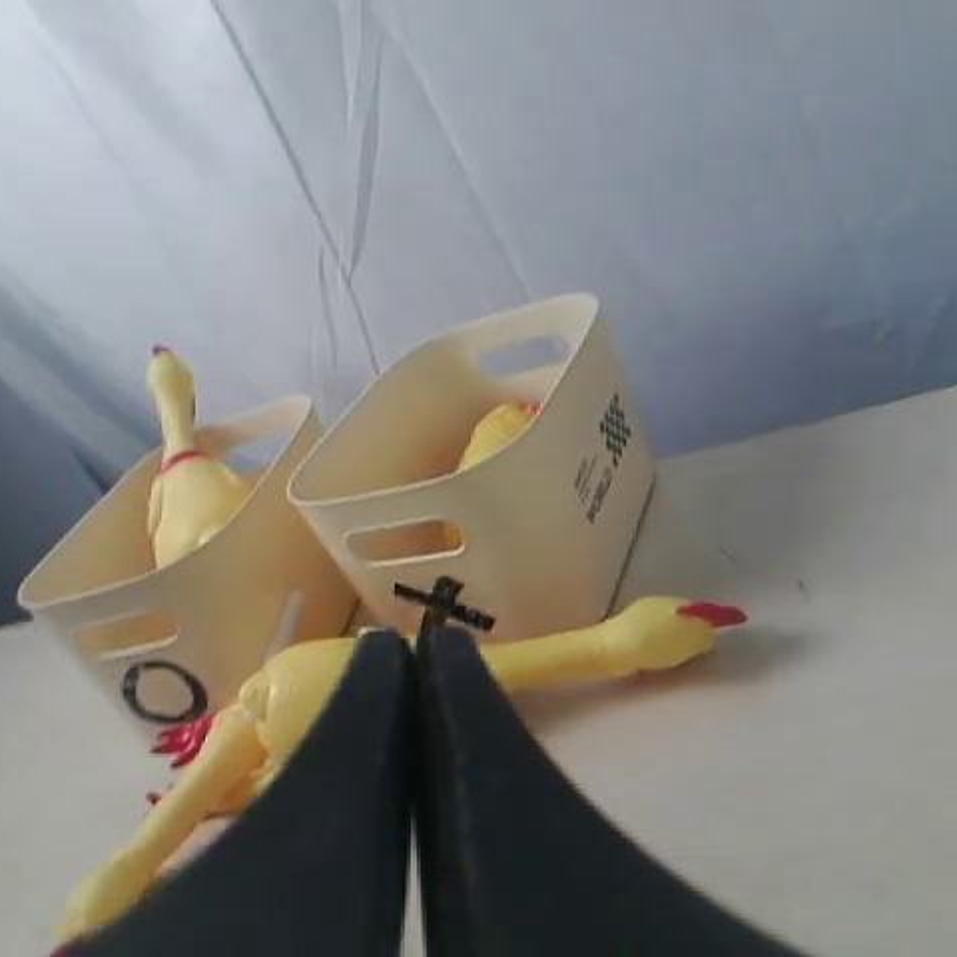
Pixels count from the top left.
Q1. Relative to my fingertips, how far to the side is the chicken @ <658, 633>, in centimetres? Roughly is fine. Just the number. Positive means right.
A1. +13

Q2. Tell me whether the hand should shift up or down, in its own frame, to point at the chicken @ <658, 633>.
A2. down

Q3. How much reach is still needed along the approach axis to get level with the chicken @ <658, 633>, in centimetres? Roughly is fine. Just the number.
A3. 35

